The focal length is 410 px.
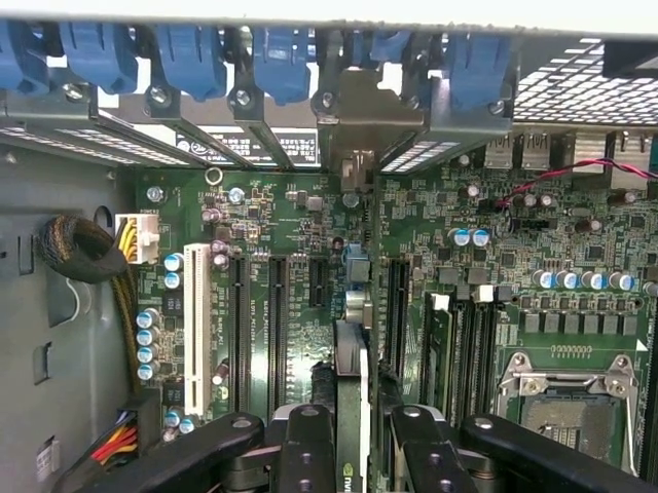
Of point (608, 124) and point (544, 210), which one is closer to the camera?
point (608, 124)

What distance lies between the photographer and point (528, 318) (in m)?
0.212

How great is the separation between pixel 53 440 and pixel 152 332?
6.1 centimetres

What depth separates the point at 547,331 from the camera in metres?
0.212

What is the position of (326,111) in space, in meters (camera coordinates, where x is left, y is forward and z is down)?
(0.000, 0.099, -0.034)

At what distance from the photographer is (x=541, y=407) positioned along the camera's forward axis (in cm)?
21.6

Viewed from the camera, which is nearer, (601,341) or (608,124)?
(608,124)

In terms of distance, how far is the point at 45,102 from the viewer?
0.096 m

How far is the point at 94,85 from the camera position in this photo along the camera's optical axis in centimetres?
9.6

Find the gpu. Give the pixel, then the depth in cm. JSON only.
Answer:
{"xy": [350, 361], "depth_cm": 14.0}

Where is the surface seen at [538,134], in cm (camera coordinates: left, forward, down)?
(-9.6, 18.4, -5.4)

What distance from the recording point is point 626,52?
0.074 metres

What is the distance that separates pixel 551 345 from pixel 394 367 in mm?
85

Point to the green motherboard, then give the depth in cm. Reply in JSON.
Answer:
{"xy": [288, 215], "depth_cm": 20.7}

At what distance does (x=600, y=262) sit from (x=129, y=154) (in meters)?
0.233

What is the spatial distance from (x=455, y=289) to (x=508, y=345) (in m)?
0.046

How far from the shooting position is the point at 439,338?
212 millimetres

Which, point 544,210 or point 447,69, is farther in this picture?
point 544,210

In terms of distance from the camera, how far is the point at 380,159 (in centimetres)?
16.4
